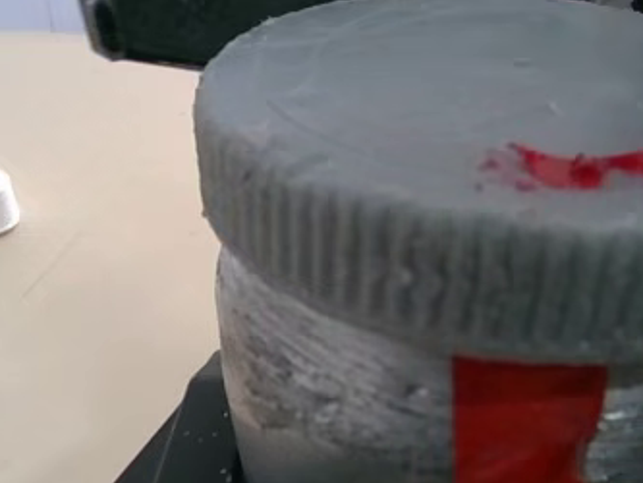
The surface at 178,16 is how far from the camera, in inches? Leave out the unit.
3.0

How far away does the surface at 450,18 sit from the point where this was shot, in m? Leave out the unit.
0.069

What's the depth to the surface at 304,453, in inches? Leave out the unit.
2.2

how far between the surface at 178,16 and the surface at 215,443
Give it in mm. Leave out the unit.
40

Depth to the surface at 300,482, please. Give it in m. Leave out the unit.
0.058

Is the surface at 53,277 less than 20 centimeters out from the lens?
nope

